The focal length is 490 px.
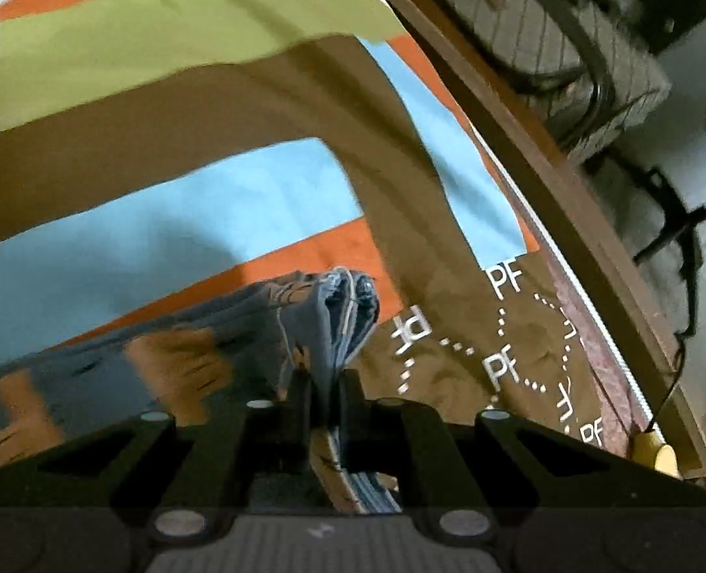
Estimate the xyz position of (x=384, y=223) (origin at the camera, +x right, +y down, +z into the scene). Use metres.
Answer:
(0.021, -0.041, 0.317)

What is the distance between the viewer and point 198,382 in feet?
0.730

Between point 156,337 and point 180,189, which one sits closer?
point 156,337

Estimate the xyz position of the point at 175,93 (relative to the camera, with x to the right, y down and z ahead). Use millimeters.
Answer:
(-106, -116, 264)

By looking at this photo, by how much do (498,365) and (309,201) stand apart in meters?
0.165

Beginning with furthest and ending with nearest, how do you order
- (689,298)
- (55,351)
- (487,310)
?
(689,298), (487,310), (55,351)

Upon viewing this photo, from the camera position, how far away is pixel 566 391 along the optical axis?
0.344 metres

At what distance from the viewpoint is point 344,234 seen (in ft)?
0.986

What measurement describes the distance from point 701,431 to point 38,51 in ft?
2.337

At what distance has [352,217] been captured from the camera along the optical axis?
1.003 feet

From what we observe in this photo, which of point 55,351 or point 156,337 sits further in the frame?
point 156,337

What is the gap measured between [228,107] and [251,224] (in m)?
0.078

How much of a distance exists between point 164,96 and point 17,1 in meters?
0.129

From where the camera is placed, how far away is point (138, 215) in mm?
241

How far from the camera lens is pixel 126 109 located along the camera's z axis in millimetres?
249

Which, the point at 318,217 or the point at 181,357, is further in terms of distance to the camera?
the point at 318,217

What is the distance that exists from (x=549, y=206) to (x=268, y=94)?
29.0cm

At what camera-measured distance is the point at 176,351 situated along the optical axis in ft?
0.728

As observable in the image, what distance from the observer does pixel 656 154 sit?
55.93 inches

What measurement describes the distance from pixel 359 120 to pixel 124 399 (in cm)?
23.1

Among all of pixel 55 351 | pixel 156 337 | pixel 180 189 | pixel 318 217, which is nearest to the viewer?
pixel 55 351

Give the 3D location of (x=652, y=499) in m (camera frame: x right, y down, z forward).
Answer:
(0.046, 0.033, 0.059)

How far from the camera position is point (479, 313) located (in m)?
0.329
